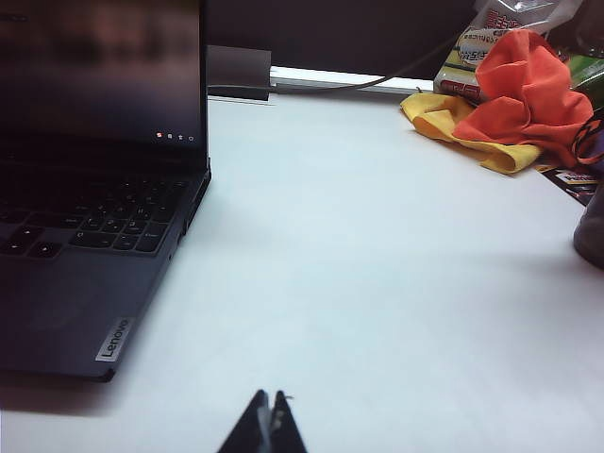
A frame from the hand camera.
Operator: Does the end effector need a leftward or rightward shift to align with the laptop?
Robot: left
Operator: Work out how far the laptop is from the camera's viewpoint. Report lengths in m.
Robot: 0.390
